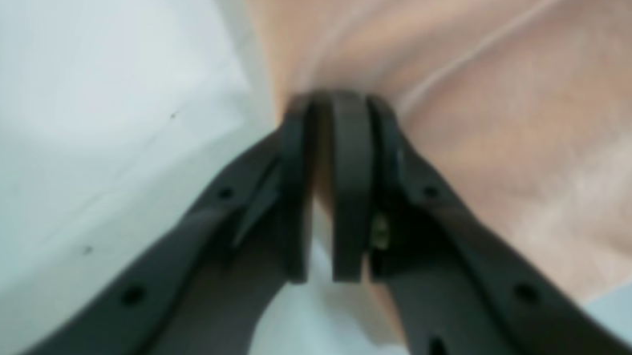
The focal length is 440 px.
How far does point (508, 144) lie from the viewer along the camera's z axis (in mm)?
119

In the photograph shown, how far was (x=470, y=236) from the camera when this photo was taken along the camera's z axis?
0.072 m

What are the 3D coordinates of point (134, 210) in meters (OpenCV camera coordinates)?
(-0.049, 0.009, 0.121)

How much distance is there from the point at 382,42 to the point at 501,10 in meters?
0.035

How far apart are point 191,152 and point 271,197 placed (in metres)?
0.044

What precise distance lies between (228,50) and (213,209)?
0.055m

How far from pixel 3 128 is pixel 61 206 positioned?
24mm

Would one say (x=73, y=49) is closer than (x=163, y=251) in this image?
No

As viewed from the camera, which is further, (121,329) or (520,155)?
(520,155)

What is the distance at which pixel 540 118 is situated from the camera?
0.389 ft

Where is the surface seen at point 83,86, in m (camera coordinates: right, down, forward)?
(-0.059, -0.023, 0.112)

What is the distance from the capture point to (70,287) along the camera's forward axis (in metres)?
0.121

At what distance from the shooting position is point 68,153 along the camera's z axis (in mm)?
115

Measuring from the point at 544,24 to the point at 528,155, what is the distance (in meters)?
0.037

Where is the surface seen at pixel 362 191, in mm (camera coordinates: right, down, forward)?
(10, 3, 88)

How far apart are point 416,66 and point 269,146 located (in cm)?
4.7

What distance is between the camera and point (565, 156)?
0.388ft

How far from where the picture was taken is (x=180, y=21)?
0.115 metres

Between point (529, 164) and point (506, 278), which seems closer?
point (506, 278)

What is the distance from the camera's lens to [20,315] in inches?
4.78

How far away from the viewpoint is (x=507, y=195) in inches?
4.69
